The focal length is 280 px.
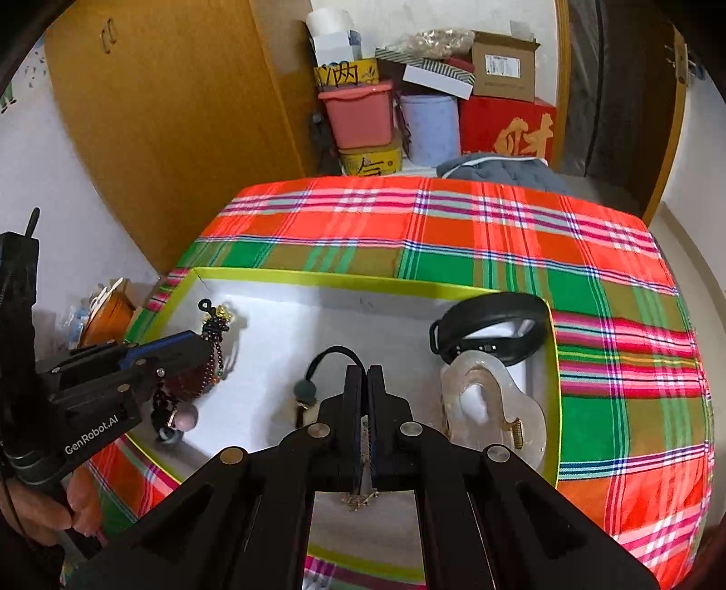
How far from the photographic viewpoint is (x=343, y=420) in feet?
0.287

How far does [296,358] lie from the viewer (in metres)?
0.181

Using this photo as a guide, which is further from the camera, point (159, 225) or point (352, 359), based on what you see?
point (159, 225)

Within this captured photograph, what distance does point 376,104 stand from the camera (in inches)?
26.30

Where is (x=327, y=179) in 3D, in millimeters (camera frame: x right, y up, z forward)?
(-42, 158, 326)

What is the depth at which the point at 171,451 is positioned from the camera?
0.144m

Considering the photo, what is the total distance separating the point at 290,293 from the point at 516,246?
192 millimetres

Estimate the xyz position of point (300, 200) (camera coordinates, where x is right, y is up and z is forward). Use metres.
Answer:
(-0.072, 0.124, 0.310)

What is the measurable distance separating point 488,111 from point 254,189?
846 mm

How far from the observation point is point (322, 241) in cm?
25.6

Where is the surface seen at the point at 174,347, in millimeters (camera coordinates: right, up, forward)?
(-110, -25, 136)

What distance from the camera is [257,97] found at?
46.7 cm

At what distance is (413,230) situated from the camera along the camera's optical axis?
0.243 metres

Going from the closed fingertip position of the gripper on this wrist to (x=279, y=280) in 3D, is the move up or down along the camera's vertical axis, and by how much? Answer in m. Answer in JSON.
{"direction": "up", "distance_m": 0.054}

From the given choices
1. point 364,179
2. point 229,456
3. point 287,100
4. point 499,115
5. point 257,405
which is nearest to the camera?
point 229,456

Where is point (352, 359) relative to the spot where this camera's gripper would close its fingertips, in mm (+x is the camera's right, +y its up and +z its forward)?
(-6, 2, 45)

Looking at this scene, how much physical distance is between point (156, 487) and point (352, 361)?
18.0cm

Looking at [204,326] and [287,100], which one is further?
[287,100]

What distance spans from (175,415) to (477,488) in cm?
18.2

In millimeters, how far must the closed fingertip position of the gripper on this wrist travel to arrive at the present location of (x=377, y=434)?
50

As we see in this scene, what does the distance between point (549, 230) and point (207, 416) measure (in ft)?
1.087

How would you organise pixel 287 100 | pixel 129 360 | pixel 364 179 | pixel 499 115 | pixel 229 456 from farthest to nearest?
pixel 499 115 → pixel 287 100 → pixel 364 179 → pixel 129 360 → pixel 229 456

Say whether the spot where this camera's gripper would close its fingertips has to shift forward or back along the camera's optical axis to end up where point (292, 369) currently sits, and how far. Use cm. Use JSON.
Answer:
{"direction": "forward", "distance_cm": 4.7}

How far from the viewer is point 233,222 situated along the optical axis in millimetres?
314

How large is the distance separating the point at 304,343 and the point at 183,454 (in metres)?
0.123

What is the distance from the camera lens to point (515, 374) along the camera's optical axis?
0.149m

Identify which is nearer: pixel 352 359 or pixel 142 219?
pixel 352 359
